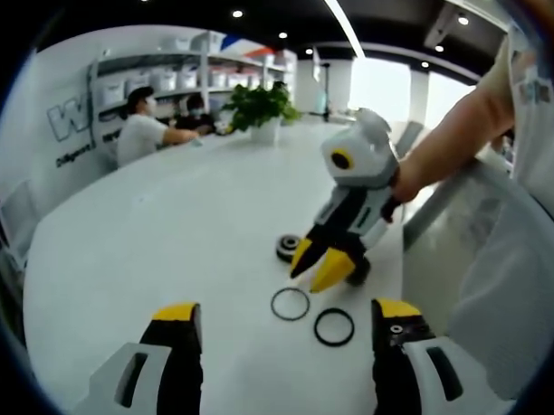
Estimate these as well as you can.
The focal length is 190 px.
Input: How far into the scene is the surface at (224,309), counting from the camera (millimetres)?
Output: ~192 mm
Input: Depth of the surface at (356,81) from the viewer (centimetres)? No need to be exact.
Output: ~390 cm
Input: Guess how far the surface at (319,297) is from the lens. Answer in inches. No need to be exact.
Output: ~8 in
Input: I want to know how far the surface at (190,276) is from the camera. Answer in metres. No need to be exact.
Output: ~0.23 m
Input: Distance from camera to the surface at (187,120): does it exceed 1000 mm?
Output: yes
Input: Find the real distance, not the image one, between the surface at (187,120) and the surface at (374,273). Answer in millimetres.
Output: ~2173 mm
